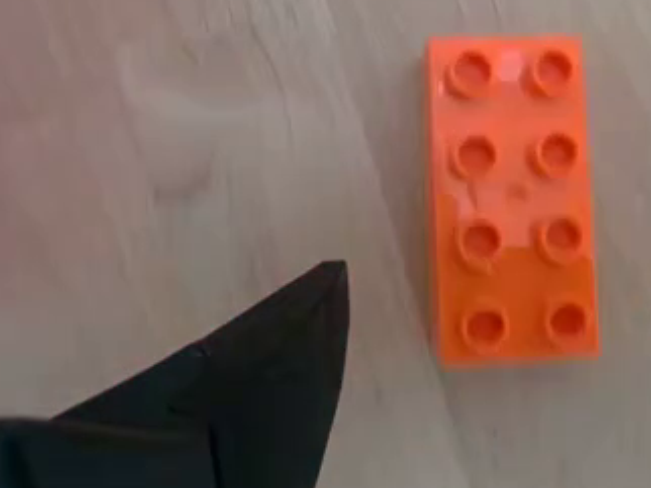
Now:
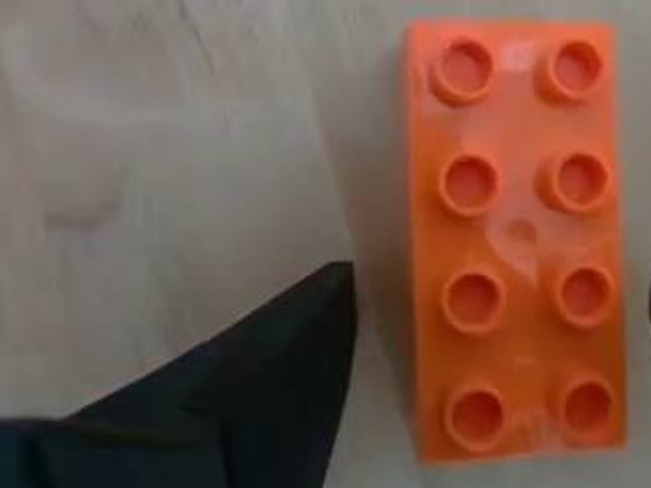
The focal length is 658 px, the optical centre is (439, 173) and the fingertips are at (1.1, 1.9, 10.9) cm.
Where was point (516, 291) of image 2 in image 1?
[511, 237]
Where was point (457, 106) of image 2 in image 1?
[466, 100]
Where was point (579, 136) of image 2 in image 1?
[557, 120]
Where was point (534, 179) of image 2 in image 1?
[524, 153]
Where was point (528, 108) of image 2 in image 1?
[518, 100]
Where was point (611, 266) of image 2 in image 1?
[583, 217]
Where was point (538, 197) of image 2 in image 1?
[528, 166]
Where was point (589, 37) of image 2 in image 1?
[562, 46]
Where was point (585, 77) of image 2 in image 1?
[561, 76]
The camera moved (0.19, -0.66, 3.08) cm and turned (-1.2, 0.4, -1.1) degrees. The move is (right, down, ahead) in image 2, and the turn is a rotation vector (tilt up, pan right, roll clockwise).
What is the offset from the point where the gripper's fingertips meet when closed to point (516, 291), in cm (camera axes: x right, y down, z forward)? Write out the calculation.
Same point in image 1: (511, 237)
Lens distortion: small
Corrected for the turn = (511, 237) rotated by (1.2, -0.4, 1.1) degrees = (505, 224)
Parallax in y = 224 - 291 = -67 px
Pixels from centre = 224 - 173 = 51 px
Depth = (focal length · move down - pixels from centre · move ahead) / parallax = (658 · (-0.66) - 51 · 3.08) / (-67) = (-434.28 - 157.08) / (-67) = -591.36 / (-67) = 8.8 cm
Right of the camera = (x - centre x) · depth / focal length = (516 - 439) · 8.8 / 658 = 1.0 cm
Down from the camera = (y - centre y) · depth / focal length = (291 - 173) · 8.8 / 658 = 1.6 cm
From the fingertips = (right, down, depth) - fingertips = (1.0, 1.6, 8.8) - (1.1, 1.9, 10.9) = (-0.1, -0.3, -2.1) cm
Would the fingertips close on that exact spot? yes
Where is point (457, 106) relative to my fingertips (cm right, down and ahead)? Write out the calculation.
Same point in image 1: (466, 100)
Lens distortion: small
Corrected for the turn = (466, 100) rotated by (1.2, -0.4, 1.1) degrees = (463, 87)
Parallax in y = 87 - 106 = -19 px
Pixels from centre = 87 - 173 = -86 px
Depth = (focal length · move down - pixels from centre · move ahead) / parallax = (658 · (-0.66) - (-86) · 3.08) / (-19) = (-434.28 - (-264.88)) / (-19) = -169.4 / (-19) = 8.9 cm
Right of the camera = (x - centre x) · depth / focal length = (457 - 439) · 8.9 / 658 = 0.2 cm
Down from the camera = (y - centre y) · depth / focal length = (106 - 173) · 8.9 / 658 = -0.9 cm
From the fingertips = (right, down, depth) - fingertips = (0.2, -0.9, 8.9) - (1.1, 1.9, 10.9) = (-0.9, -2.8, -2.0) cm
Would the fingertips close on that exact spot? no
